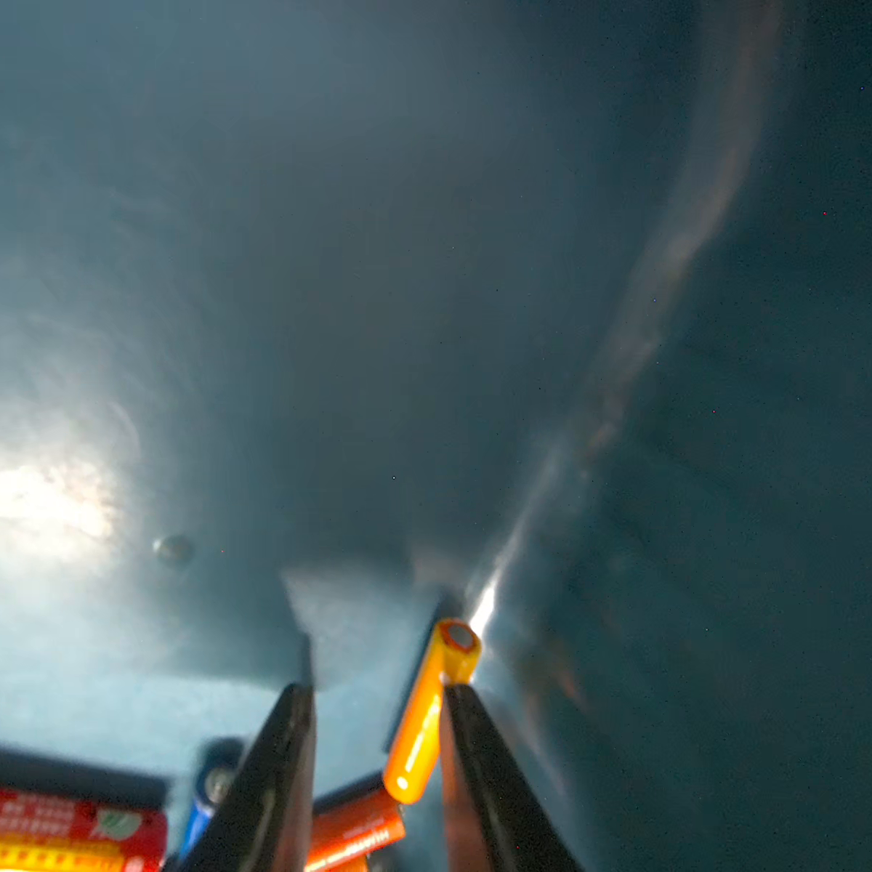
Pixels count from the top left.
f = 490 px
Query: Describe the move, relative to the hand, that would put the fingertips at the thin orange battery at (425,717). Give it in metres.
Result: Right 0.011 meters, down 0.007 meters and forward 0.004 meters.
